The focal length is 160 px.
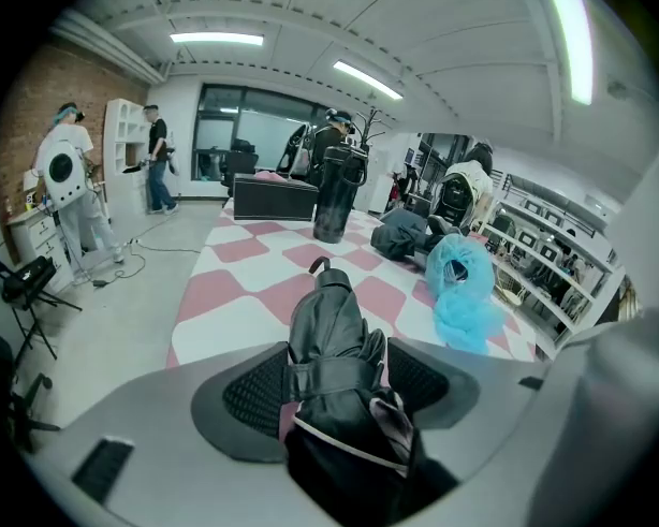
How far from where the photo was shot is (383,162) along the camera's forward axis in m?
3.786

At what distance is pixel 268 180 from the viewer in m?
0.344

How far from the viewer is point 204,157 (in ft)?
8.878

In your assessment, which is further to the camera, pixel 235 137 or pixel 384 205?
pixel 384 205

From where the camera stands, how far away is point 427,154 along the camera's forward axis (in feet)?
14.378

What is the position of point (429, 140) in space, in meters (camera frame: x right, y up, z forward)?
(3.431, 4.290, 4.225)

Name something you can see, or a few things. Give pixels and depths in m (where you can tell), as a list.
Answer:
- pink-and-white checked table (238, 280): 0.187 m
- folded black fabric umbrella (334, 355)

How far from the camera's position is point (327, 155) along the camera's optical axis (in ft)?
0.884

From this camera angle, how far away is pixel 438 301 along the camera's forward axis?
198mm

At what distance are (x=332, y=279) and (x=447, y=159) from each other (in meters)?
7.534

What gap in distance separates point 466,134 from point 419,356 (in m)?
4.417

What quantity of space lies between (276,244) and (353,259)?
14.9 centimetres

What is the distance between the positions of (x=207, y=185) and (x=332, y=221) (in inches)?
162.23

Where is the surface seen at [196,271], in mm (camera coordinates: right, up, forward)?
(-173, -10, 180)

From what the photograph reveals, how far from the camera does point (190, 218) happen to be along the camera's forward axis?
2.136 m

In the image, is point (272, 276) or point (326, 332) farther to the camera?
point (272, 276)

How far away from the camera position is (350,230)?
0.469 meters

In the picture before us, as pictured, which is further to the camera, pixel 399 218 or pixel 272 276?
pixel 399 218
